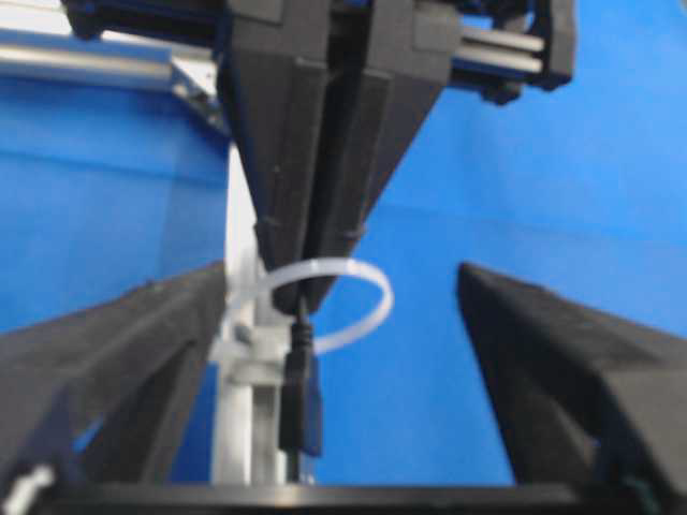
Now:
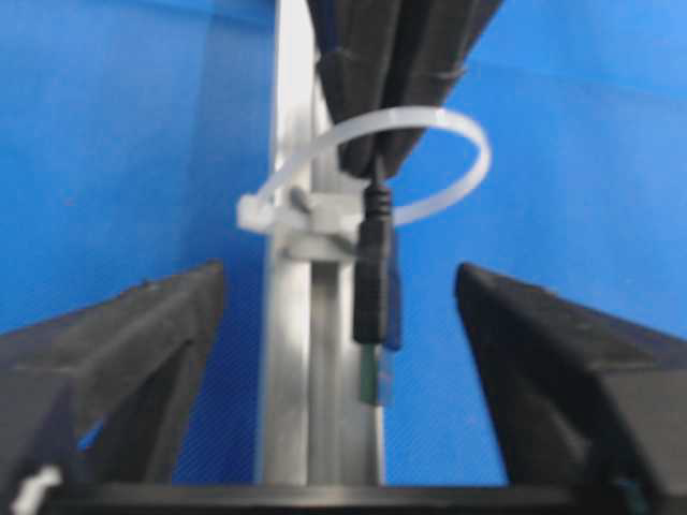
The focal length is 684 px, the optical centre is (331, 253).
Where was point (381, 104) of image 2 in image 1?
[302, 257]
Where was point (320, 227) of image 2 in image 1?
[260, 356]
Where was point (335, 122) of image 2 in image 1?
[268, 270]
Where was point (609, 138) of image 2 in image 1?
[515, 270]
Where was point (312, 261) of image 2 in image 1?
[254, 384]
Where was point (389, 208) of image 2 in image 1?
[310, 340]
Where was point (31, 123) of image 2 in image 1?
[17, 272]
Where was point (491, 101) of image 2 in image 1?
[413, 241]
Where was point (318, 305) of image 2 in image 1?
[259, 423]
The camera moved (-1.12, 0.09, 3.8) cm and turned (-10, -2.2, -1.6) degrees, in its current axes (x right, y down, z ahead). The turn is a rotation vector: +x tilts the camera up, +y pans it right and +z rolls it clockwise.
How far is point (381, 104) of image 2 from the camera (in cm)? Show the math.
Match in image 1: (302, 257)
Lens distortion: small
With the camera's turn undone = (302, 257) rotated by (10, 2.2, 1.6) degrees = (330, 136)
Disparity in x = 330 - 381 = -51 px
Pixels from centre = 330 - 331 = -1 px
Depth = (focal length × move right - pixels from centre × move ahead) / disparity = (684 × (-1.12) - (-1) × 3.8) / (-51) = (-766.08 - (-3.8)) / (-51) = -762.28 / (-51) = 14.9 cm
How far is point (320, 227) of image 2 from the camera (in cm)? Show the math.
Match in image 1: (260, 356)
Lens distortion: small
With the camera's turn undone = (260, 356) rotated by (10, 2.2, 1.6) degrees = (286, 234)
Disparity in x = 286 - 320 = -34 px
Pixels from centre = 286 - 331 = -45 px
Depth = (focal length × move right - pixels from centre × move ahead) / disparity = (684 × (-1.12) - (-45) × 3.8) / (-34) = (-766.08 - (-171)) / (-34) = -595.08 / (-34) = 17.5 cm
